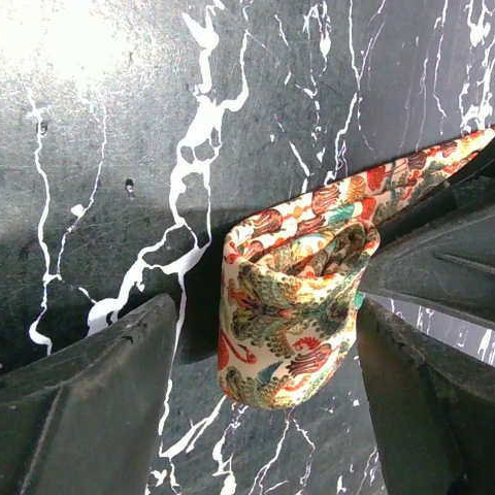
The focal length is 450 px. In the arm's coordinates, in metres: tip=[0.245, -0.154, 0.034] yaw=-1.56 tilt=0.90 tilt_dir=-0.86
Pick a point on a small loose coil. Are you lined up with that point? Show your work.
Small loose coil: at (289, 320)
Going straight down, the gripper lands at: (263, 304)
Offset right in the image ≈ -0.003 m
Offset up in the image ≈ 0.000 m
Image right, in the arm's axes = (cos(yaw), sin(yaw)) = (cos(-1.56), sin(-1.56)) = (0.011, -1.000)
Image up, in the arm's axes = (-sin(yaw), cos(yaw)) = (1.000, 0.011)
Move = offset right × image right + offset up × image up = -0.003 × (0.011, -1.000) + 0.000 × (1.000, 0.011) = (0.000, 0.003) m
New position = tip + move = (0.245, -0.154) + (0.000, 0.003) = (0.245, -0.151) m
Length of the move = √(0.000² + 0.003²) = 0.003 m
Lined up (within 0.02 m)? 0.003 < 0.02, so yes
